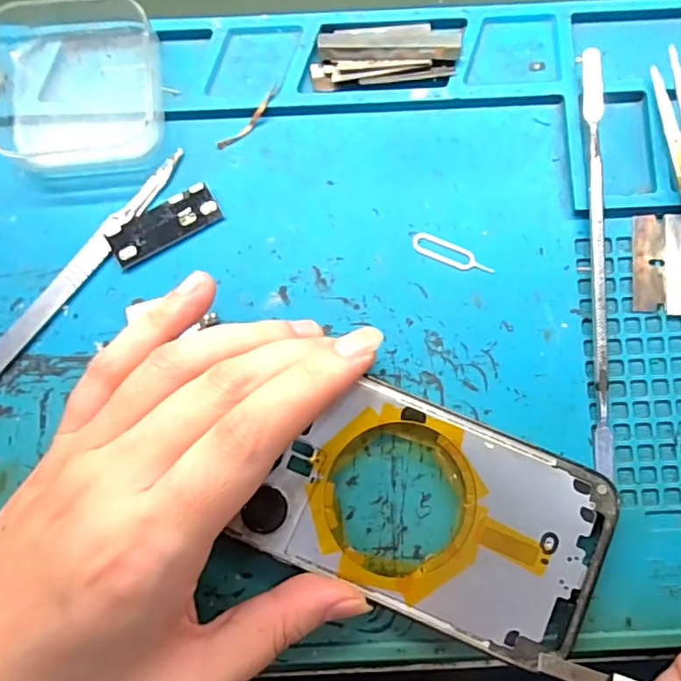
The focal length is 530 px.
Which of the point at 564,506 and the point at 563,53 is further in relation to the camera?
the point at 563,53

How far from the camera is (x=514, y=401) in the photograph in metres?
0.191

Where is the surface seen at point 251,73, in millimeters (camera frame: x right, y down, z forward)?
(-35, -108, 223)

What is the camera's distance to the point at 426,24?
21.7 cm

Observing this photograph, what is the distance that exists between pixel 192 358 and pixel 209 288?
1.03 inches

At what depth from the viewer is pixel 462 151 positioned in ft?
0.689

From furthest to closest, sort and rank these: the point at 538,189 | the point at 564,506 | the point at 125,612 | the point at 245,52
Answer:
the point at 245,52
the point at 538,189
the point at 564,506
the point at 125,612

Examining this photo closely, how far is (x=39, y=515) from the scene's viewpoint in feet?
0.514

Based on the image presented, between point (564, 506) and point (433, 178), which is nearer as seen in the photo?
point (564, 506)

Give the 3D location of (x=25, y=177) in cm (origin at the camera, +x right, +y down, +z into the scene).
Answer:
(-12.4, -6.4, 22.6)

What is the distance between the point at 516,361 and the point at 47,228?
189mm

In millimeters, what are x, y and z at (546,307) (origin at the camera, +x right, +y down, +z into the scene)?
(80, -12, 196)

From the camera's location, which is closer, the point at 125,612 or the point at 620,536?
the point at 125,612

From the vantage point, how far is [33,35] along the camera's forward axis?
0.227 m

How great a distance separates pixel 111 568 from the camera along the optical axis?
5.49 inches

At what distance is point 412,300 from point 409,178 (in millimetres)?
49

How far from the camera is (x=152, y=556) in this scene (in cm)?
13.9

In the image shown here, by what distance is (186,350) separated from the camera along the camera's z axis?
0.170 m

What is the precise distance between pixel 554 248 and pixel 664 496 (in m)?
0.101

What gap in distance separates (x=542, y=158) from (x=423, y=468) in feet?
0.428

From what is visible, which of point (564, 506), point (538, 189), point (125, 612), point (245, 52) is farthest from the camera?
point (245, 52)

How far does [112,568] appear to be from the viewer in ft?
0.457

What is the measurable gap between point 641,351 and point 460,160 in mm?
102
